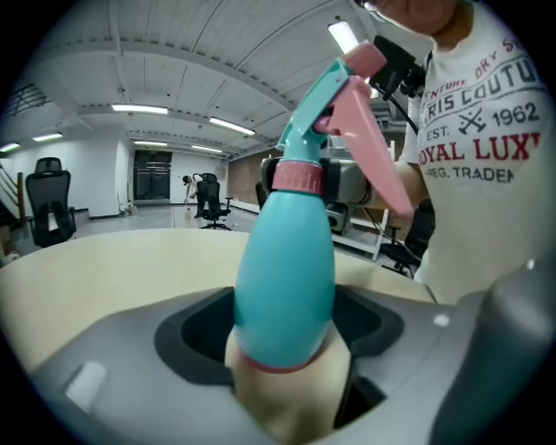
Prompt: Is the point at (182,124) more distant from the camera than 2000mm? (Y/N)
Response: Y

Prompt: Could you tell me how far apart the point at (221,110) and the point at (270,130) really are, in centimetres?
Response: In the real scene, the point at (221,110) and the point at (270,130) are separated by 160.3cm, point to point.

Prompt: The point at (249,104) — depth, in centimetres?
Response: The point at (249,104) sits 229.0cm from the camera.

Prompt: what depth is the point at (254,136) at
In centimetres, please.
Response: Seen from the camera, the point at (254,136) lies at a depth of 385.4cm.

